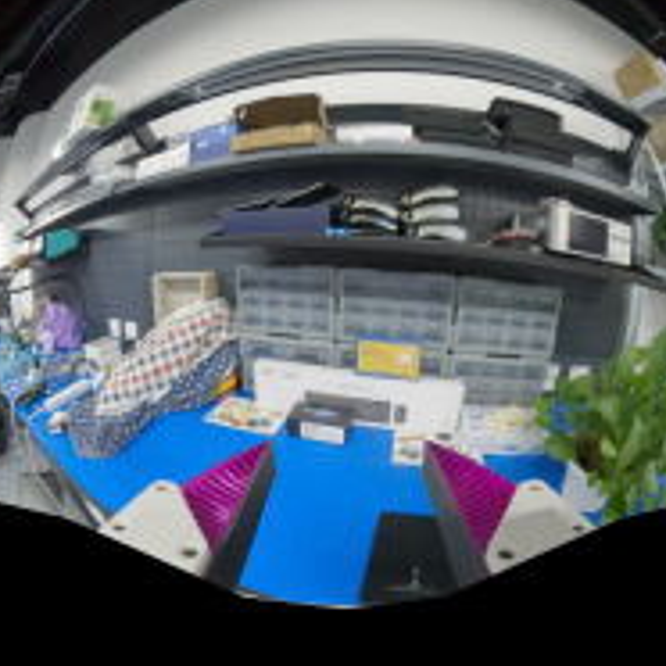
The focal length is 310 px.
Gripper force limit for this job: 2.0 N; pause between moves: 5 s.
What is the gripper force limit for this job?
2.0 N
Would point (x=213, y=492) be farther from the viewpoint than the point at (x=159, y=363)?
no
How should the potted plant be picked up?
Grip the pot gently, not the leaves.
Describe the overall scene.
This is a cluttered workbench with a bright work surface, a dark pegboard behind it and shelves loaded with boxes and equipment above. A patterned cloth item, several boxes and some leafy greenery sit around the bench. Two gripper fingers with magenta ribbed inner sides reach in from the bottom.
Please give distance of the blue tabletop at (x=320, y=481) from the point at (x=159, y=363). Report lengths in centimetres. Answer in a sentence.
In the real scene, the blue tabletop at (x=320, y=481) and the point at (x=159, y=363) are separated by 53 centimetres, point to point.
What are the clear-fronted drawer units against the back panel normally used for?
They are used for storing and sorting small parts.
